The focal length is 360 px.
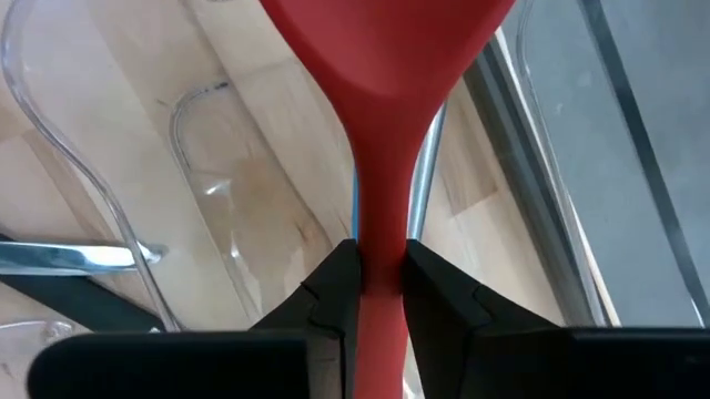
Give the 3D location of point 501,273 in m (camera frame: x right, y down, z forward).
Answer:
(0.104, 0.052, 0.255)

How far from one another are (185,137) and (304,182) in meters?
0.071

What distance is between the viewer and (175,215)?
20.3 cm

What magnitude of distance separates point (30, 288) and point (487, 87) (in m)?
0.288

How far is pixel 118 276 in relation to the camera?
0.196m

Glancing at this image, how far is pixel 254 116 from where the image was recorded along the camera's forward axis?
0.211m

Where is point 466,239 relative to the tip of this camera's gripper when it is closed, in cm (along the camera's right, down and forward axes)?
(6.6, 0.9, 13.8)

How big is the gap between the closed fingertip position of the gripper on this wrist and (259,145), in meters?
0.133

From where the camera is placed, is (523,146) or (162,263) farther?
(523,146)

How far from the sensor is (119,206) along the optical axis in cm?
19.5

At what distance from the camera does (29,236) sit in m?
0.185

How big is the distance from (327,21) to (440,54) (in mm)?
28

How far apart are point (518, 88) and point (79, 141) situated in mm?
267

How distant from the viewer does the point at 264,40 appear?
21.1 centimetres

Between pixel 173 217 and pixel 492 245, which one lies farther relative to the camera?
pixel 492 245

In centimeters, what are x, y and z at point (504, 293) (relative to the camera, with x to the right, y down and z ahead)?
(10.7, 6.7, 25.7)

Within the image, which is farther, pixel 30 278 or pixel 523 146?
pixel 523 146

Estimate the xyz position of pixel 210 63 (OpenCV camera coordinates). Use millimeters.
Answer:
(-82, -78, 204)

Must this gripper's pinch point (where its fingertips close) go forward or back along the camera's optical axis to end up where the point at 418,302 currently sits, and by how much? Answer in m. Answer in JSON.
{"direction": "back", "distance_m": 0.022}

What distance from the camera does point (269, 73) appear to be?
0.212 metres

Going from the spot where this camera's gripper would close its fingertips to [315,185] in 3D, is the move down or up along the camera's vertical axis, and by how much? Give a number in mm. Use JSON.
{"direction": "up", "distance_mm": 27}

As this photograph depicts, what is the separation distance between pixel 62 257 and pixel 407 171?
19.1 centimetres

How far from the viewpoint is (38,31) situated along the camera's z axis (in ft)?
0.600

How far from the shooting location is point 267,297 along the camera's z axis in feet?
0.706

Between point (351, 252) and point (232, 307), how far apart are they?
14.6 cm
